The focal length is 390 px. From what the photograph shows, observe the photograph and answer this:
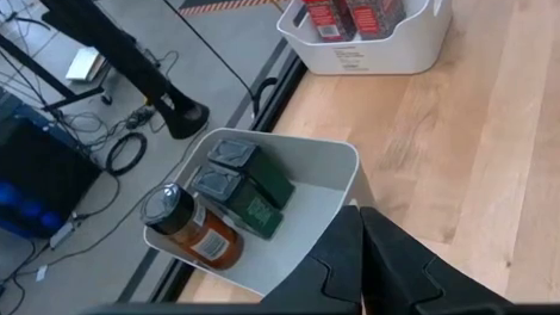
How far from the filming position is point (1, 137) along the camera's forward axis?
2.018 metres

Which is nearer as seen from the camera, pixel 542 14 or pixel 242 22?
pixel 542 14

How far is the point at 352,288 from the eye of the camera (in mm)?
62

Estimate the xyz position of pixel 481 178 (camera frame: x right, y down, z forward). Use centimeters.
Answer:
(18.1, 1.9, 32.8)

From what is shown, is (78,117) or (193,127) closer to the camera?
(193,127)

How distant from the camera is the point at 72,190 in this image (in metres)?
2.258

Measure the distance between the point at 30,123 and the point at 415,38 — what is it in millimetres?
2191

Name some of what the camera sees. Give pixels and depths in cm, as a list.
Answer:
- orange-labelled jar [193,228]: 35.6 cm

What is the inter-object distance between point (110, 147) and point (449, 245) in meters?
2.461

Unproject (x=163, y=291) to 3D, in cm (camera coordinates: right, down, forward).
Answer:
(-11.9, 13.9, 41.1)

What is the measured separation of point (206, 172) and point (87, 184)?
2194mm

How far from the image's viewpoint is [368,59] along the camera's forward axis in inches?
17.72

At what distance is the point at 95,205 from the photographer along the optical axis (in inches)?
85.56

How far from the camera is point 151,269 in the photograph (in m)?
1.676

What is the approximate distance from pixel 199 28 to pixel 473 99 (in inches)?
109.64

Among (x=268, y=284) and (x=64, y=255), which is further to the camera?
(x=64, y=255)

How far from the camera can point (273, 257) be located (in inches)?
15.22

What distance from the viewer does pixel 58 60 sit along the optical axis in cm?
334.5
